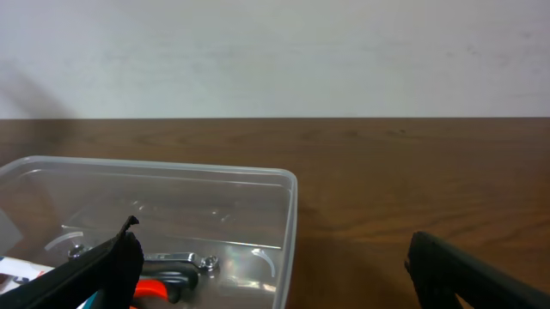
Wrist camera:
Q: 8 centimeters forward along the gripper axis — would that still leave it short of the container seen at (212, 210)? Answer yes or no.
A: yes
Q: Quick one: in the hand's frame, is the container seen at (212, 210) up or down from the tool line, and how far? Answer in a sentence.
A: In gripper coordinates, the vertical correction needed to align with the container seen at (212, 210) is 11.2 centimeters down.
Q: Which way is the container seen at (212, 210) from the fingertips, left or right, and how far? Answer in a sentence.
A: Compared with the fingertips, the container seen at (212, 210) sits off to the side by 6.6 centimeters left.
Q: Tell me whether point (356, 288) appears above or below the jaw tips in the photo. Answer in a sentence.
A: In the photo, point (356, 288) is below the jaw tips.
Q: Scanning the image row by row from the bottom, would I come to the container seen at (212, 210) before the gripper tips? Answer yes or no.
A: No.
